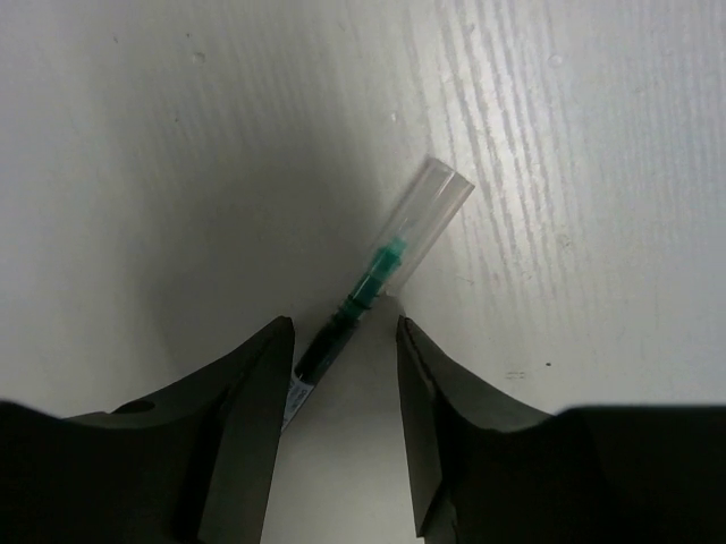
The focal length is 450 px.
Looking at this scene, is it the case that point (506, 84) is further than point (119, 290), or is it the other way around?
point (119, 290)

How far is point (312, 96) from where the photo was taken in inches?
5.03

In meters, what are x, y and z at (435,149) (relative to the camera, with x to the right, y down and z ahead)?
(0.021, -0.038, 0.131)

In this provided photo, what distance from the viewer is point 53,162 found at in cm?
13.5

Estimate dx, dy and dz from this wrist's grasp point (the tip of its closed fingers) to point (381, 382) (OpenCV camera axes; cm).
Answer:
(1.3, 2.0, 0.7)

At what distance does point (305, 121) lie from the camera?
13.0 centimetres

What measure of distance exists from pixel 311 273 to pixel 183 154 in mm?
53

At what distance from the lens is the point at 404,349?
0.423 ft

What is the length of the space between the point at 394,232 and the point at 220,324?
66 mm

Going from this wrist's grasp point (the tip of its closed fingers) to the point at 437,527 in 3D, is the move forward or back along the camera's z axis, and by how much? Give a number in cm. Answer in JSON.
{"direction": "back", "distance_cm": 6.7}

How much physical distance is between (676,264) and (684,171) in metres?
0.03

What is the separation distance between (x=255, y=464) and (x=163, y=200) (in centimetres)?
8.6

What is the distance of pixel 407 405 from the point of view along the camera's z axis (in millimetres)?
123

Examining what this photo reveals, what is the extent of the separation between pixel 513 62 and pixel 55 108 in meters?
0.13

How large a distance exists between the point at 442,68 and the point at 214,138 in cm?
6.9

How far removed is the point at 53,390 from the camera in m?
0.16

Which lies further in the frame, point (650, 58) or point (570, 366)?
point (570, 366)

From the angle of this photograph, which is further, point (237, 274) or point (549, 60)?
point (237, 274)

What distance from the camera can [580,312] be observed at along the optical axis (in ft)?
0.48

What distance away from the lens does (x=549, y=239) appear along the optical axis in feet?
0.46

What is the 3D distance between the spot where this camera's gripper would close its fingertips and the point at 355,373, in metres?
0.02

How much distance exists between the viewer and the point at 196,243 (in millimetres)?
142

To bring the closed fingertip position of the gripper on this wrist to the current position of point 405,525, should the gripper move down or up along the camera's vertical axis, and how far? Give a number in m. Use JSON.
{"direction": "down", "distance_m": 0.082}

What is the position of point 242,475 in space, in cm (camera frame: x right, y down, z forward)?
(-2.4, 4.0, 8.9)

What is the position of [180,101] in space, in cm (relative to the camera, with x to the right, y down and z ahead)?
(-5.3, -5.2, 12.9)
